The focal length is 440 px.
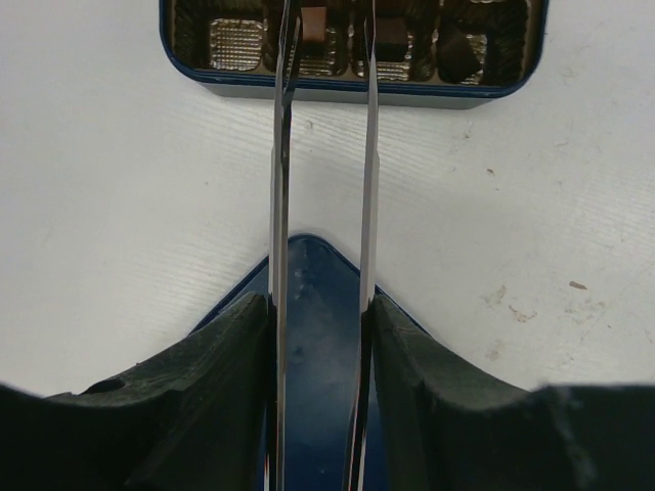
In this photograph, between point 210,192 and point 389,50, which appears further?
point 210,192

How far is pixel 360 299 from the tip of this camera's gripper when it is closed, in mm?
141

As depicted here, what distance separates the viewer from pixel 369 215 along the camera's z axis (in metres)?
0.280

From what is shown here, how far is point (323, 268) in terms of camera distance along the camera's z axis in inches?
11.21

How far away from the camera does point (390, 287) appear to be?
289mm

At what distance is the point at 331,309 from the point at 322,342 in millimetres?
23

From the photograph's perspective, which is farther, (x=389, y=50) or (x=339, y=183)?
(x=339, y=183)

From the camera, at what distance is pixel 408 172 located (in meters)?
0.276

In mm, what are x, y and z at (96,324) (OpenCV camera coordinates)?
(-153, 53, 294)

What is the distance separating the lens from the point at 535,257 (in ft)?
0.937

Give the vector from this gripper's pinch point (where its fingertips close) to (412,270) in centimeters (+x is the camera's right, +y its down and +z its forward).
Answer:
(5.9, -0.2, 13.8)

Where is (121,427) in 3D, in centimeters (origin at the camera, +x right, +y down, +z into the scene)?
(-2.3, 2.0, 4.8)

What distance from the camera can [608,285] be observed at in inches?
11.37

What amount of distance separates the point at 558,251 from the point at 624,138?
0.080m

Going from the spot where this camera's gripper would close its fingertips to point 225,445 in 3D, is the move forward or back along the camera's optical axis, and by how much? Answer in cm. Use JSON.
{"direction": "back", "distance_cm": 5.9}

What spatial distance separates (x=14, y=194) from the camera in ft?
0.915

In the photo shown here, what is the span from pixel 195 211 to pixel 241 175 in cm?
3.7

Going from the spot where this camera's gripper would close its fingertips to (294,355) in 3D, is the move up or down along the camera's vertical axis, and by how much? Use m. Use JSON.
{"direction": "down", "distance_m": 0.055}

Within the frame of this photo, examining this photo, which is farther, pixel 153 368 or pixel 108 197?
pixel 108 197

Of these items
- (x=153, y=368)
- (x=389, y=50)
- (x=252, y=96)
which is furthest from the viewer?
(x=252, y=96)

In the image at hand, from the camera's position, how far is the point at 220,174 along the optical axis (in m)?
0.276

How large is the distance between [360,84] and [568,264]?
0.183m

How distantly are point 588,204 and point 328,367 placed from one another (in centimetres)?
20.0

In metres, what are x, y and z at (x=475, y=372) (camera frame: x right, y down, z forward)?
(0.028, 0.024, 0.082)

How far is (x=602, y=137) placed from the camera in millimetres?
272

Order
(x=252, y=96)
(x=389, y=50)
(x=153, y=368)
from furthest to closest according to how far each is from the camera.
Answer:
(x=252, y=96), (x=389, y=50), (x=153, y=368)
